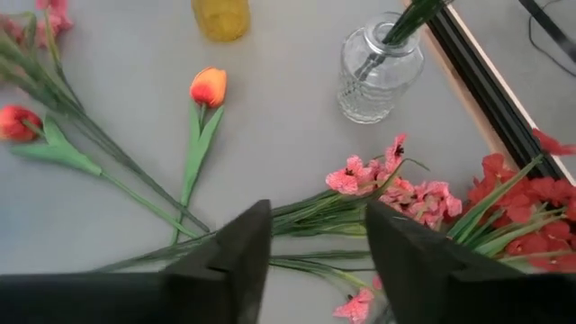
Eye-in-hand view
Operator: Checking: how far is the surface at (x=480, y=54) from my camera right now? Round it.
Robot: 34 cm
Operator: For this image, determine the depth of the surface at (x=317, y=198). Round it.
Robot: 29 cm
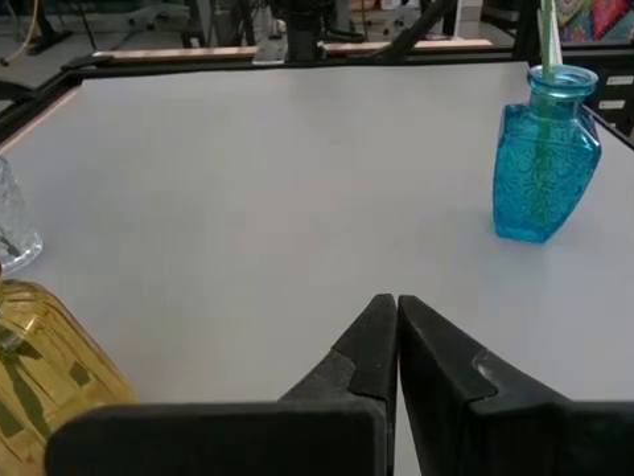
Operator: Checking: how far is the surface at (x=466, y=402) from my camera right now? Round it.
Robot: 6 cm
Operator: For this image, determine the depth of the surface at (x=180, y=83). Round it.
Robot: 67 cm
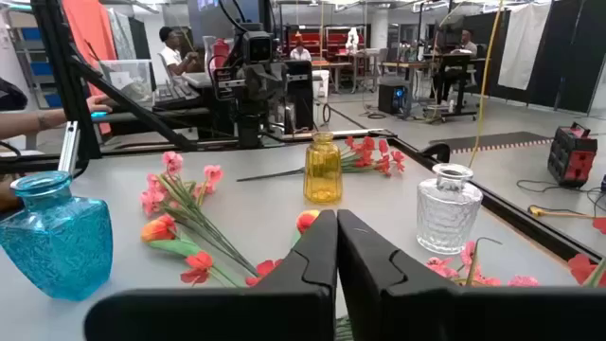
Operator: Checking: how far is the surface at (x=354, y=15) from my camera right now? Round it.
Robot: 456 cm
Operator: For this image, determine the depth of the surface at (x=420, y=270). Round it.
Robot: 6 cm
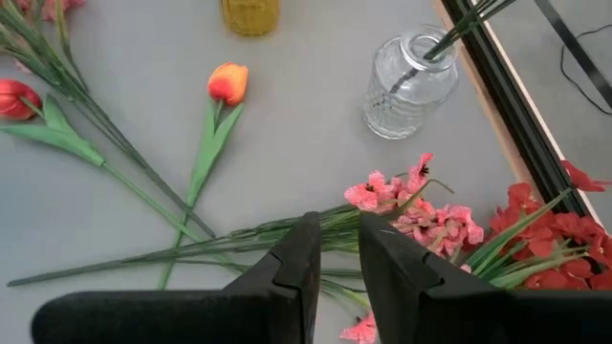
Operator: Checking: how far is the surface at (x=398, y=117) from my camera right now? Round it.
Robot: 28 cm
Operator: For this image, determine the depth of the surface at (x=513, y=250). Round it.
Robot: 25 cm
